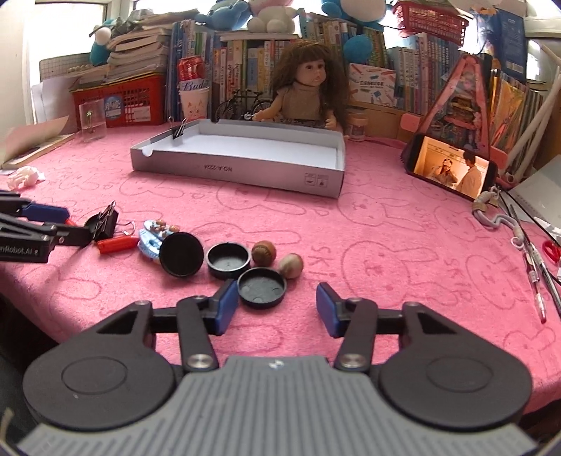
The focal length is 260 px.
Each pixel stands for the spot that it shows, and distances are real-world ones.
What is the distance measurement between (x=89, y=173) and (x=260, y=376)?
17.08 inches

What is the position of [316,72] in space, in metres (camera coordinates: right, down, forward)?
(0.081, -0.315, 0.476)

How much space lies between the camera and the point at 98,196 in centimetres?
28.0

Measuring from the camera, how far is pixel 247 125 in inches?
19.88

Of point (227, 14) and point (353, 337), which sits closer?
point (353, 337)

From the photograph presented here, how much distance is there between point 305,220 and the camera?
26.4 centimetres

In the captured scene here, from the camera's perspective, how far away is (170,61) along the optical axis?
22.47 inches

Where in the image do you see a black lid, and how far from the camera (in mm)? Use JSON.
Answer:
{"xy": [260, 287], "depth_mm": 180}

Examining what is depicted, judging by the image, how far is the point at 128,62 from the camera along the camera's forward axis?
54.7 cm

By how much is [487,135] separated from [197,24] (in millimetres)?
743

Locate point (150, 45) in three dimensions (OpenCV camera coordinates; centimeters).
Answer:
(-34.4, -48.5, 52.4)

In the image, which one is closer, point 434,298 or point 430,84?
point 434,298

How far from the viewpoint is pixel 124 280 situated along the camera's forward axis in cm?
17.4

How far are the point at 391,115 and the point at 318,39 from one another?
10.95 inches

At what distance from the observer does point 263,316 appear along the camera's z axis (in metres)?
0.161

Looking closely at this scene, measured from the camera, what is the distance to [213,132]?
1.708ft

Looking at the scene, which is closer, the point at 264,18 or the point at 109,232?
the point at 109,232

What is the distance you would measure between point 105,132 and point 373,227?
67.4cm
